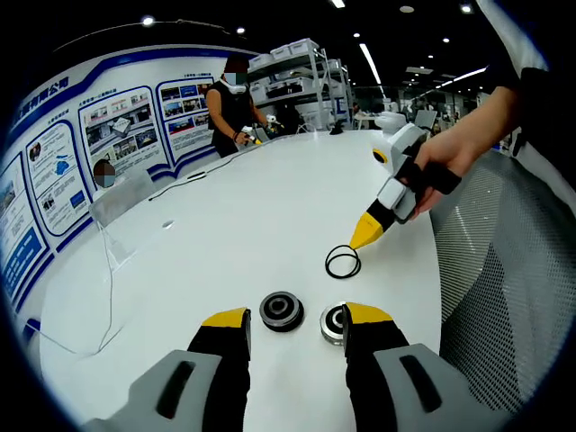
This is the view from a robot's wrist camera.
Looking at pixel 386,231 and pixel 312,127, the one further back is pixel 312,127.
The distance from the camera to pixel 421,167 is 18.3 cm.
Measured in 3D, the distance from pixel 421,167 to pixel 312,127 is 245.4 cm.
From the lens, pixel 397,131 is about 20.7 cm away.
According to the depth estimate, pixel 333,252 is 26.4 cm from the camera.
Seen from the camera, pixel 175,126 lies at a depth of 182.7 cm.
